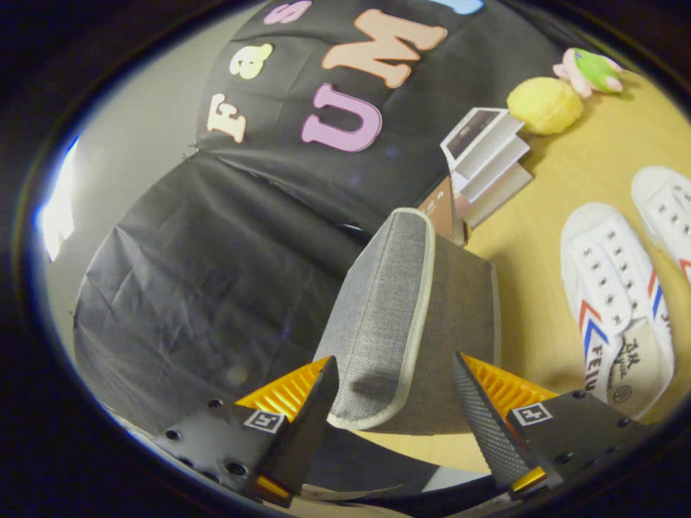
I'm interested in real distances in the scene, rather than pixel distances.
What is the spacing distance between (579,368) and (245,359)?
0.850m

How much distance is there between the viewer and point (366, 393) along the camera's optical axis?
0.141 m

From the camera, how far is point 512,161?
11.69 inches

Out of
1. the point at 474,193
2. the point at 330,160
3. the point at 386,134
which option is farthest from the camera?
the point at 330,160

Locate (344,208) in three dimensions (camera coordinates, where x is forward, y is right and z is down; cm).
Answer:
(107.2, -1.2, -26.8)

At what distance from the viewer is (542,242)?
9.21 inches

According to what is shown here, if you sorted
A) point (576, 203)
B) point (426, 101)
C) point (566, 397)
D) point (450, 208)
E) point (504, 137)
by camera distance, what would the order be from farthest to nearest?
1. point (426, 101)
2. point (450, 208)
3. point (504, 137)
4. point (576, 203)
5. point (566, 397)

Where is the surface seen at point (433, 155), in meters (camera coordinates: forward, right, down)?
(0.759, 0.306, -0.449)

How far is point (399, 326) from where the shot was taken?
0.554 ft

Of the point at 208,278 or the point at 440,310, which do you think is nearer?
the point at 440,310

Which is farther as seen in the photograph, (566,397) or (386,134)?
(386,134)

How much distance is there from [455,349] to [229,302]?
0.802 meters

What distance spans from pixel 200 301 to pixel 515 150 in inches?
40.22

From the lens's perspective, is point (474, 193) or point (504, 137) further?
point (474, 193)

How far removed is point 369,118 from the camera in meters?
0.723

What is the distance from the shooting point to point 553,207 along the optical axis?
229mm

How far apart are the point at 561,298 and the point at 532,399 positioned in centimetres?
19.3

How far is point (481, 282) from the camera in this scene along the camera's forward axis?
0.845ft

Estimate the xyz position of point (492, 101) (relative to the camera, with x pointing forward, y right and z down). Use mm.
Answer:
(475, 420, -595)

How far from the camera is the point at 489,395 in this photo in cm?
7.6

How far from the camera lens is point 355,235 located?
43.02 inches

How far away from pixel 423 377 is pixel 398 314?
0.221 feet

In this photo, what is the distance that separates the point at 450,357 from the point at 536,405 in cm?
14.1
